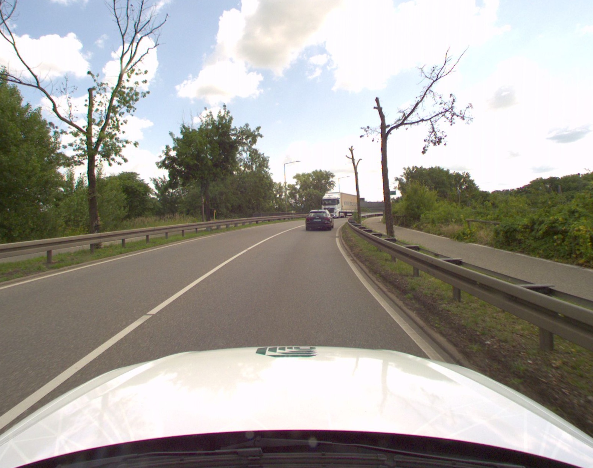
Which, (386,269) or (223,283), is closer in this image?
(223,283)

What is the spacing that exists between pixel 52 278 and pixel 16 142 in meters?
9.07

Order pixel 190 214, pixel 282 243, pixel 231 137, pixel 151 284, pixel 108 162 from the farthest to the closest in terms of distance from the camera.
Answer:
1. pixel 190 214
2. pixel 231 137
3. pixel 282 243
4. pixel 108 162
5. pixel 151 284

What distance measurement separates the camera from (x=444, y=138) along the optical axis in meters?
12.4

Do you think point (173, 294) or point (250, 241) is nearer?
point (173, 294)

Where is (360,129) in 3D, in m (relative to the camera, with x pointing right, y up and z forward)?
(2.21, 3.64, 12.68)

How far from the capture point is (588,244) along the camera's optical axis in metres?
7.95

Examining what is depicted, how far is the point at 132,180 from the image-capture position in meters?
31.5

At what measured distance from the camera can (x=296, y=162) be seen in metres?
54.9

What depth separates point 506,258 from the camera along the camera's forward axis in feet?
31.6

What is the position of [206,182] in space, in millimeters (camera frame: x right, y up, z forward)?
(-6250, 3541, 24800)

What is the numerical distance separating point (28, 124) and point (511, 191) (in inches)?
785

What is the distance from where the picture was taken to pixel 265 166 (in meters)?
47.9

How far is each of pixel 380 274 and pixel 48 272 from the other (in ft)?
25.6

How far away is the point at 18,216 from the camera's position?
14757mm

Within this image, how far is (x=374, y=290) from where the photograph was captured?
7035 millimetres

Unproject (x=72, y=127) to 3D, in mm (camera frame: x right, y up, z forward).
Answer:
(-8125, 3787, 12622)

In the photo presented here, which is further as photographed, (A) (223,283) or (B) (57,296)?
(A) (223,283)

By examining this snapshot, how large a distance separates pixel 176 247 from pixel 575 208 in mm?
12985

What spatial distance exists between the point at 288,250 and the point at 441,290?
817 cm

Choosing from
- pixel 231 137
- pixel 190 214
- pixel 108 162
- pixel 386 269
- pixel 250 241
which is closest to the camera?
pixel 386 269

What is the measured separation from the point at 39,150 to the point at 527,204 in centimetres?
2035

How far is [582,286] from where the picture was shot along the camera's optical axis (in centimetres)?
641
